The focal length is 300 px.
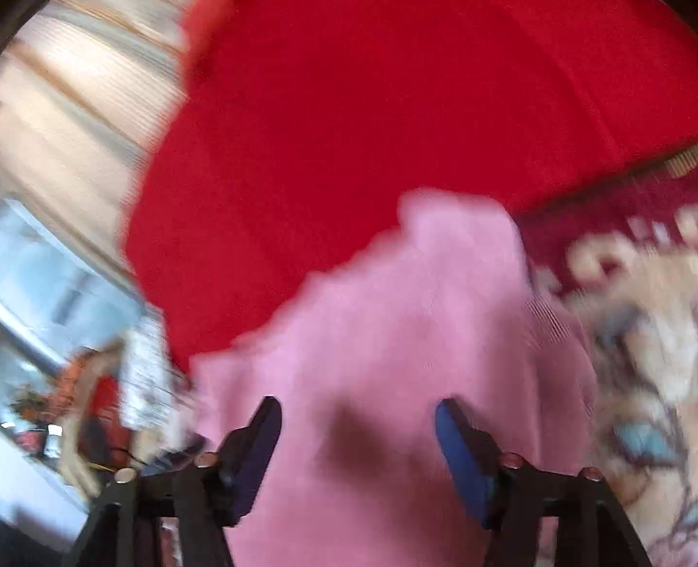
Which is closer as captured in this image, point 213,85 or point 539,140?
point 539,140

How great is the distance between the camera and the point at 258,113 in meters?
0.37

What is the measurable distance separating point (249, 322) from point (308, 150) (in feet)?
1.01

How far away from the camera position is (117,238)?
101.0cm

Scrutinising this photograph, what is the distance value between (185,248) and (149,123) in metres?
0.53

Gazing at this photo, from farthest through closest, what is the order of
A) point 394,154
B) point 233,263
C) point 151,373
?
point 151,373 → point 233,263 → point 394,154

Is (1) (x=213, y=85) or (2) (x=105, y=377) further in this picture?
(2) (x=105, y=377)

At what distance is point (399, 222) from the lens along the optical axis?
0.31 m

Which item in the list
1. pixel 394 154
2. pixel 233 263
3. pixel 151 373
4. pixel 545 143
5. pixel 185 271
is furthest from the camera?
pixel 151 373

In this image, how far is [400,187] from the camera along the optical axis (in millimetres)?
300

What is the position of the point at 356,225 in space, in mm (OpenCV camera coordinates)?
(9, -67, 343)

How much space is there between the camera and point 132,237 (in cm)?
75.4

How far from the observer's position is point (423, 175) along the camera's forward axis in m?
0.28

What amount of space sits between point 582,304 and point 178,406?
33.45 inches

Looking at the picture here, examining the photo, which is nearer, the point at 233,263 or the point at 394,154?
the point at 394,154

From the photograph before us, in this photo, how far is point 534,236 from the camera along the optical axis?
0.20 m

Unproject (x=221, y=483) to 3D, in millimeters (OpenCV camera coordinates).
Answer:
(-37, 55, 64)

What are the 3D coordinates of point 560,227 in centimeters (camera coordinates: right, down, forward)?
(16.4, -4.9, 18.8)

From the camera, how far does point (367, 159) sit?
1.025 feet

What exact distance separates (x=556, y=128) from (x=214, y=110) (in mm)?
494

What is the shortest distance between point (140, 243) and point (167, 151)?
0.35 m

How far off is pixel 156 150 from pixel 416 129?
616 millimetres

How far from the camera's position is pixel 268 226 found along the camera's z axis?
422 mm
